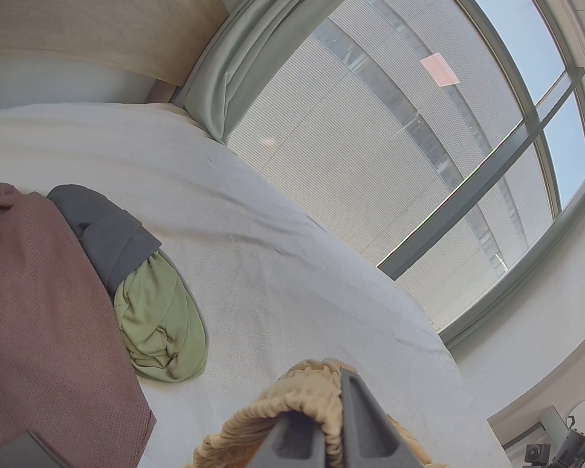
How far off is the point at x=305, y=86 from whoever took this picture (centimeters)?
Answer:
102.3 centimeters
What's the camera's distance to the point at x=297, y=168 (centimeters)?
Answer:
120.1 centimeters
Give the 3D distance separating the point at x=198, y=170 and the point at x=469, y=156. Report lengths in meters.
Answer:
1.578 meters
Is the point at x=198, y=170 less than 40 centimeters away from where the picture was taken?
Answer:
no
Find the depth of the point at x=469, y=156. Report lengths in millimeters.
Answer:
1166 millimeters
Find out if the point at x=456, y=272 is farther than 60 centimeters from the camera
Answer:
yes
